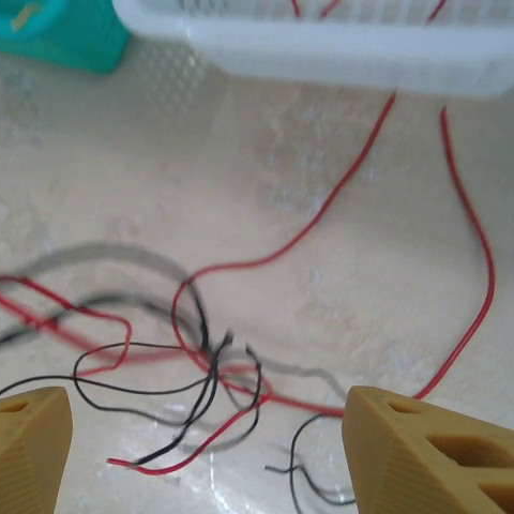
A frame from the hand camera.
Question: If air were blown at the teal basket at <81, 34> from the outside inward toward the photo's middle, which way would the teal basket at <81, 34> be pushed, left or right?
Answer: right

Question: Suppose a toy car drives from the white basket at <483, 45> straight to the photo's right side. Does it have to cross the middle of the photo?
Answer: no

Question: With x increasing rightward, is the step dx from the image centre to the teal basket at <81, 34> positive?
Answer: no

